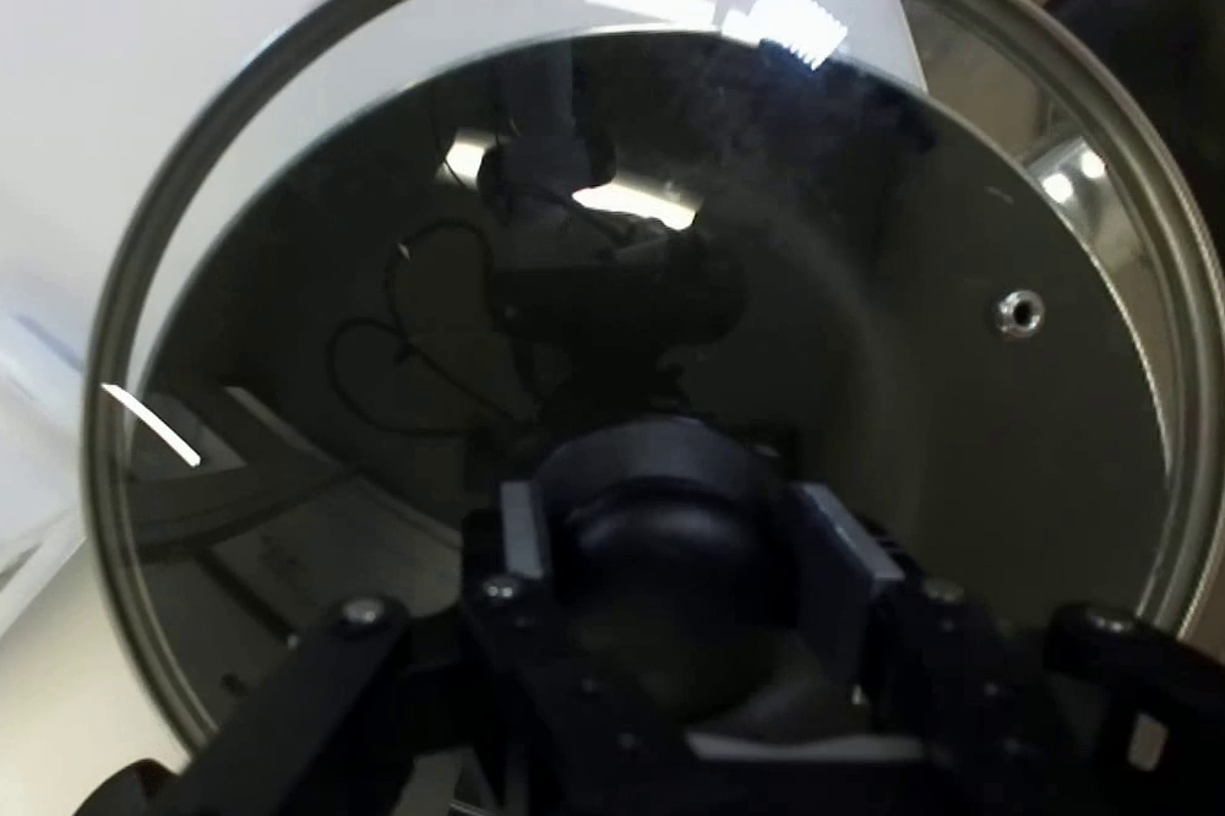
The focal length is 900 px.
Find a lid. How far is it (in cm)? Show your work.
Pixel: (528, 221)
Opposite edges: (88, 392), (1213, 259)
Apparent size = √((1213 - 88)² + (392 - 259)²) = 1133 px
True size ≈ 25.4 cm
Distance = focal length × true size / apparent size = 900 × 25.4 / 1133 = 20.2 cm
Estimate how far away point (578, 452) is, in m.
0.168
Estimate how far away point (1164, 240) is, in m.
0.197
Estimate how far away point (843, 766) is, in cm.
9.6
